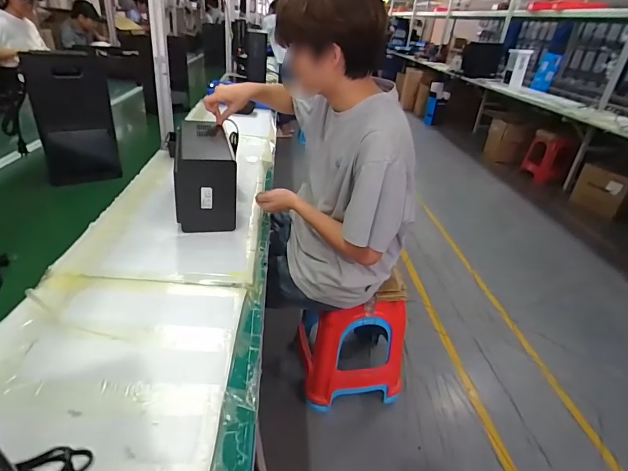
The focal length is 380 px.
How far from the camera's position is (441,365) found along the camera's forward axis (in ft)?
5.615

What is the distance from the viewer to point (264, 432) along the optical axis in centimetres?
141.5

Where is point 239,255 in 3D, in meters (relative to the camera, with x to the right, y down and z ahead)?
(-0.174, 0.047, 0.896)

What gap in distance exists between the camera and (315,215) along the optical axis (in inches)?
40.04

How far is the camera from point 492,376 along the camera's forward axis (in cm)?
163.0

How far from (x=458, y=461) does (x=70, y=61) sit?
5.542 ft

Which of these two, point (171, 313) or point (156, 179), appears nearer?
point (171, 313)

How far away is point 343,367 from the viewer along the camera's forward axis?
165.4 cm

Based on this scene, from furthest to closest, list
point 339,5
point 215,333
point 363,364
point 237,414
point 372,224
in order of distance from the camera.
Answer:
point 363,364
point 372,224
point 339,5
point 215,333
point 237,414

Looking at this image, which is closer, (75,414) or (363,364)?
(75,414)

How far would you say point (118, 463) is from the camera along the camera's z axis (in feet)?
1.537

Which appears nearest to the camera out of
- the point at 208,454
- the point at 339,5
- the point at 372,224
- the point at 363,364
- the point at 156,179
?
the point at 208,454

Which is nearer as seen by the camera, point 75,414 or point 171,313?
point 75,414

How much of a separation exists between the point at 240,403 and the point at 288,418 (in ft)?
3.016

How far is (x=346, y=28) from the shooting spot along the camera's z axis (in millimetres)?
777

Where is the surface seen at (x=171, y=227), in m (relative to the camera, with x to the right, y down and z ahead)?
(-0.363, -0.021, 0.971)

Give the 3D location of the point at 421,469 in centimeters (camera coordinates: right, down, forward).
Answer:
(34.3, 74.4, 121.6)

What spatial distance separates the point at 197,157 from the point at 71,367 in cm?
50.7

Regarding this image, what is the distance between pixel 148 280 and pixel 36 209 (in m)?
0.748

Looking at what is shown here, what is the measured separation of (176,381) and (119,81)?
2370 millimetres

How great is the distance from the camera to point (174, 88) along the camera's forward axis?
1.984 metres

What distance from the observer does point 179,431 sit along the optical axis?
518 mm

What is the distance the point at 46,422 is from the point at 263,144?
1.358m
